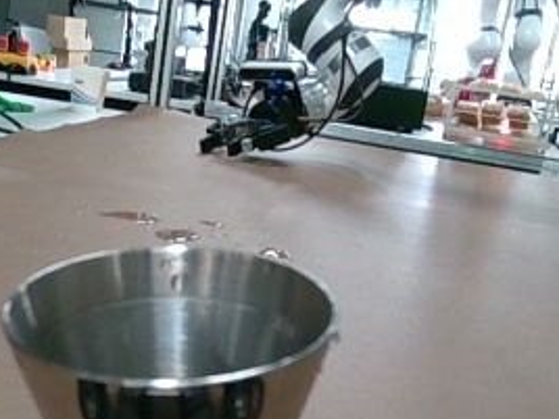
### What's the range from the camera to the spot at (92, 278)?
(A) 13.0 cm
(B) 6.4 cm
A

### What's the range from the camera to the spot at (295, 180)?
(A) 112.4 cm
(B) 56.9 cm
A

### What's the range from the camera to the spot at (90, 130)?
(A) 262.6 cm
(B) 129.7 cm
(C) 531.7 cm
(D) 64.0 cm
B

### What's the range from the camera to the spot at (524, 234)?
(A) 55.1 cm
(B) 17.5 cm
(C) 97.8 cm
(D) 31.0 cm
C

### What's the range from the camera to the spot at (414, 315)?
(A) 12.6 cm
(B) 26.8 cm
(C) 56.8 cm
C

